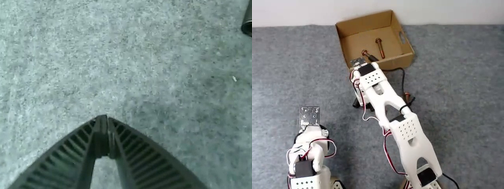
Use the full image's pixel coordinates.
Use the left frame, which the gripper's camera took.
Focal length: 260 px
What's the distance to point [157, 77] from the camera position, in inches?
About 6.9 inches.
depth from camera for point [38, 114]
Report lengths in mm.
About 173 millimeters.
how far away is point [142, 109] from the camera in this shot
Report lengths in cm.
About 16.9 centimeters.
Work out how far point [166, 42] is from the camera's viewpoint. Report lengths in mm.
About 181 millimeters.
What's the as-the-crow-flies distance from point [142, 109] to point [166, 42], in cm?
About 5.0 centimeters.
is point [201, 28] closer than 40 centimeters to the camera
Yes.
